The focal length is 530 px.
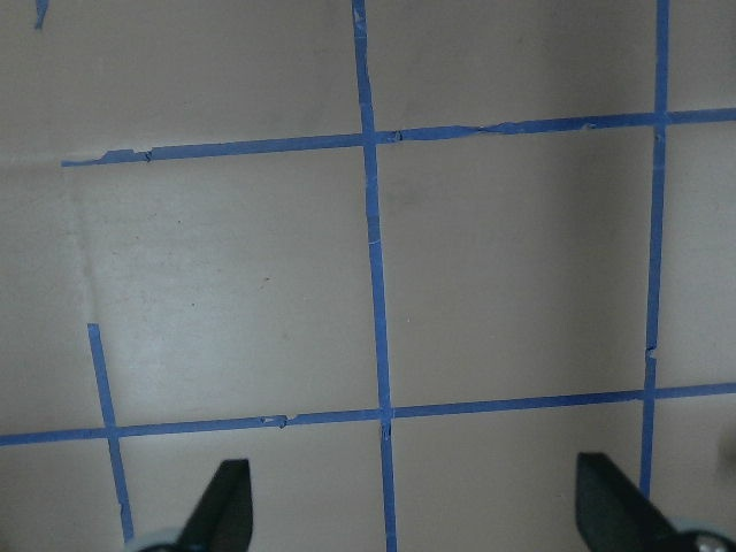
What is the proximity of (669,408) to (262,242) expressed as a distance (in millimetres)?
395

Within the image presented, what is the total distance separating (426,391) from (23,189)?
1.245ft

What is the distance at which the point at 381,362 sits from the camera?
47.3 cm

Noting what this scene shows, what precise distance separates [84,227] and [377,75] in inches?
10.69

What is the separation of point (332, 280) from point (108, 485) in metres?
0.285

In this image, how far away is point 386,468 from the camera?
19.44 inches

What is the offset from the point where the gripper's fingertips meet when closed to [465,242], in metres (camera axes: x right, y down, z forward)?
(0.068, -0.086, 0.292)

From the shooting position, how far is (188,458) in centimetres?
48.8

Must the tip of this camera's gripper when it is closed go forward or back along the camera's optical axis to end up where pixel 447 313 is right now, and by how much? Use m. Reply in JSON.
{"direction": "forward", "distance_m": 0.305}

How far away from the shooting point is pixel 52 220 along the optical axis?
0.442 meters

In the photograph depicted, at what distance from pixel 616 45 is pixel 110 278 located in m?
0.456

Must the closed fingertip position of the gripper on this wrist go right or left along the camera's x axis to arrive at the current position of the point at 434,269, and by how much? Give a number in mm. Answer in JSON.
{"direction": "right", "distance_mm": 43}

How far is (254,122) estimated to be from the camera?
16.92 inches

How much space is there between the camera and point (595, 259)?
1.500 feet

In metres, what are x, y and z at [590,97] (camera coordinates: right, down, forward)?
(0.177, -0.144, 0.430)

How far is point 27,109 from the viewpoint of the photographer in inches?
16.72

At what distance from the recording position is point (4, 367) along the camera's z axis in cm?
46.7

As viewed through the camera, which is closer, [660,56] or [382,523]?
[660,56]

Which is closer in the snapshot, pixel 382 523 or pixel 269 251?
pixel 269 251

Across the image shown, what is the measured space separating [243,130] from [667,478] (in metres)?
0.495

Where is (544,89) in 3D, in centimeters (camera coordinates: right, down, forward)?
(13.9, -15.0, 42.8)

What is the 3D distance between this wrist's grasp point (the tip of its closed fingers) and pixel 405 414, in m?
0.331

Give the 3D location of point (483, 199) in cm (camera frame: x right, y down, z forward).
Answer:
(9.4, -6.4, 44.5)

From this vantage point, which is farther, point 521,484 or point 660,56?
point 521,484

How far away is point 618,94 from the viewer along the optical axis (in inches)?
16.93
